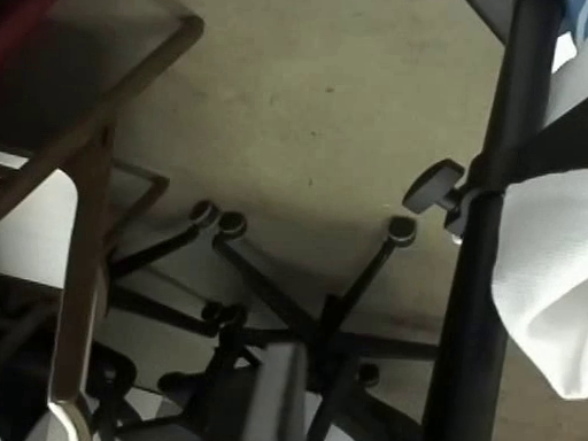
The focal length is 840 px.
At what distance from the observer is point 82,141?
1.35 metres

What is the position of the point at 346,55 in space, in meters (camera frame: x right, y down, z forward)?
(0.102, -0.310, 1.615)

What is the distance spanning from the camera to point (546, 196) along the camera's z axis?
0.31 m

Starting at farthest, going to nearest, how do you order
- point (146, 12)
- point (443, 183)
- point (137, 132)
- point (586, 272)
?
point (137, 132) → point (146, 12) → point (443, 183) → point (586, 272)

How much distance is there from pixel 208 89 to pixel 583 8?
4.531 feet

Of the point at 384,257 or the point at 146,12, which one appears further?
the point at 384,257

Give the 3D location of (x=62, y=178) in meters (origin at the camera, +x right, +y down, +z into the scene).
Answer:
(-0.379, -0.067, 1.443)

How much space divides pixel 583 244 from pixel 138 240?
2050 millimetres

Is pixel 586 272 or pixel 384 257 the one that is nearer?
pixel 586 272

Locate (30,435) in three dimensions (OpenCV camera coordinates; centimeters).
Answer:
(-51.8, 42.9, 169.7)

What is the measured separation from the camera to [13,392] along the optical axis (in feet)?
5.51

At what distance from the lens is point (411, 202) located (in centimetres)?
41.7

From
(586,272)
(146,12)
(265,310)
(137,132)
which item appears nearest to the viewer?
(586,272)

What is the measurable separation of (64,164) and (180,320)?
92.2 centimetres

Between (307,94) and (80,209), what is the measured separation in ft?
1.77

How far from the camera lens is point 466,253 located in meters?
0.37

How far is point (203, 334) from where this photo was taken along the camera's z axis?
226.5cm

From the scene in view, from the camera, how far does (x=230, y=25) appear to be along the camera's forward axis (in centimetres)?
164.6

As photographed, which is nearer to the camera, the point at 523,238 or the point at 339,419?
the point at 523,238

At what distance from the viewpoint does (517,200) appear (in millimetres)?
328

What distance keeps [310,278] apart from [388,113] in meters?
0.65

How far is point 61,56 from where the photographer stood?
1.82 meters

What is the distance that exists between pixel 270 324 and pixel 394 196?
24.17 inches
